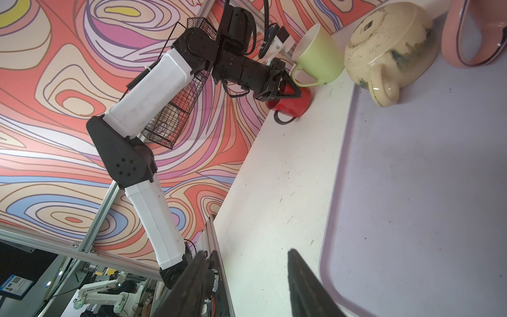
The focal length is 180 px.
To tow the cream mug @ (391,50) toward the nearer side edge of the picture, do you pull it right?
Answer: yes
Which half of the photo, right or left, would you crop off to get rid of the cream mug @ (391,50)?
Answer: right
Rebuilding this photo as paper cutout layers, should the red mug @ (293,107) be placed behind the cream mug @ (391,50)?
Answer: yes
